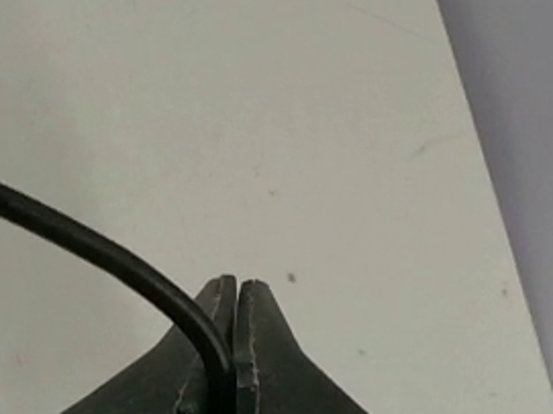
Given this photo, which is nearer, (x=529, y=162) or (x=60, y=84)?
(x=60, y=84)

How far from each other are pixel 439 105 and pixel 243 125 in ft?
0.61

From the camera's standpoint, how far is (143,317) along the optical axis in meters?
0.45

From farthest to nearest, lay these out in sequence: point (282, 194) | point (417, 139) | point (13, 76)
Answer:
point (417, 139), point (282, 194), point (13, 76)

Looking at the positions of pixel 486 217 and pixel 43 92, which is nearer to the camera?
pixel 43 92

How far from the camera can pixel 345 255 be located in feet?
1.79

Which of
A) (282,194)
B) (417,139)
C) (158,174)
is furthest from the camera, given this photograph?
(417,139)

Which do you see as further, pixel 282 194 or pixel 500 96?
pixel 500 96

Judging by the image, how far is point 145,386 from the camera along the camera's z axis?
0.09 meters

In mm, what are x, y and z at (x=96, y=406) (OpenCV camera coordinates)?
(-20, 22, 87)

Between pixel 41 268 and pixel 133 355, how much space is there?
7.1 centimetres

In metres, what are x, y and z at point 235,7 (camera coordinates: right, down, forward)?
(-0.027, -0.133, 0.533)

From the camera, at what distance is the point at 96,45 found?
0.47 m

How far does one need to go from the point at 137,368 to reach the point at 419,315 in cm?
49.4

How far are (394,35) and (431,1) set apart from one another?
0.06 meters

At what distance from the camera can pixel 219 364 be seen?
104 mm

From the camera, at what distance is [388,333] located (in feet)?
1.82

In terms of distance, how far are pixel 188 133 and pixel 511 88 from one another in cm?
27.8

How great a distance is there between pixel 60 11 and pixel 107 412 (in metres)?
0.41

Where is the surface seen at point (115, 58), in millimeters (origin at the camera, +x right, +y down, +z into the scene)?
(-96, -88, 475)

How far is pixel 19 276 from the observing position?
1.370ft

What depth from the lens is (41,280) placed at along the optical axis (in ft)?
1.39

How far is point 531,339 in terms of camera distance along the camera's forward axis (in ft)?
2.10
